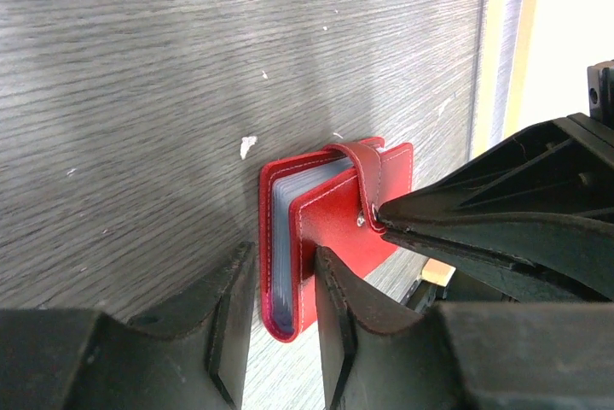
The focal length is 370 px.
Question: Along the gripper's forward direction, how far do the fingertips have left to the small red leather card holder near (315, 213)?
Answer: 0.8 cm

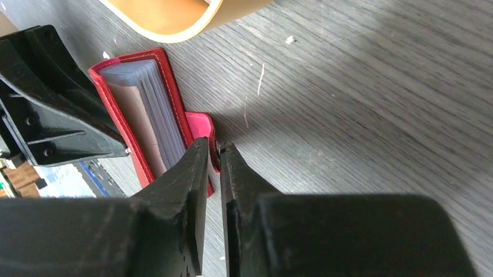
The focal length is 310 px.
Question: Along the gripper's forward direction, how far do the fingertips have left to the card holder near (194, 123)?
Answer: 3.1 cm

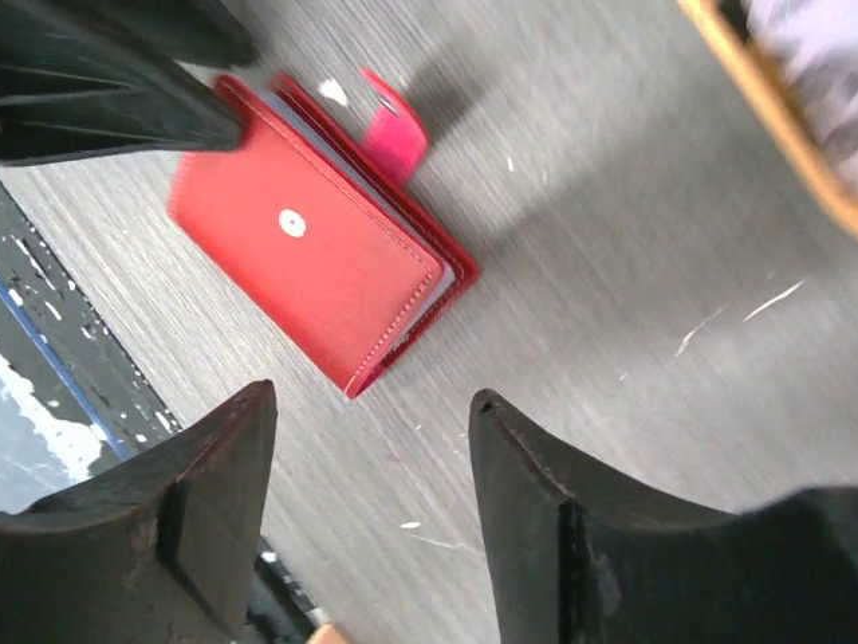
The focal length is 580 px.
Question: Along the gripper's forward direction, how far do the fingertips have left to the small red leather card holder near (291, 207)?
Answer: 7.6 cm

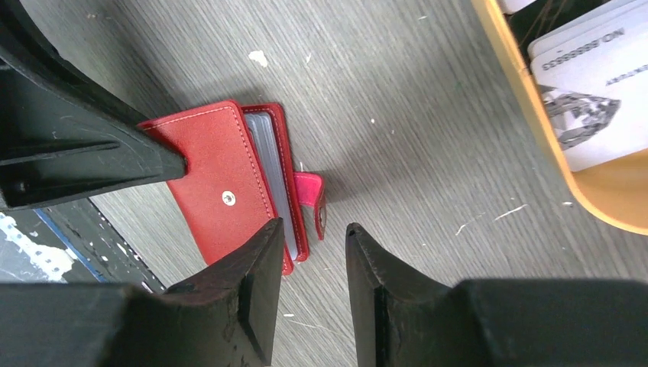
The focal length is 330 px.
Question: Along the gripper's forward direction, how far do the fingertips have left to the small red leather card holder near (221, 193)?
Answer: 3.6 cm

